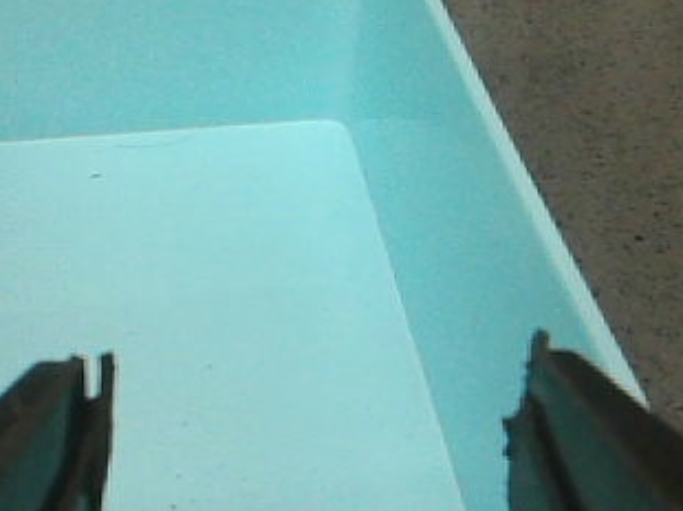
In this photo, of point (435, 366) and point (25, 122), the one closer to the camera is point (435, 366).
Of point (637, 498) and point (128, 459), the shallower in depth is point (637, 498).
Point (111, 225) lies at a distance from point (128, 459) of about 105 mm.
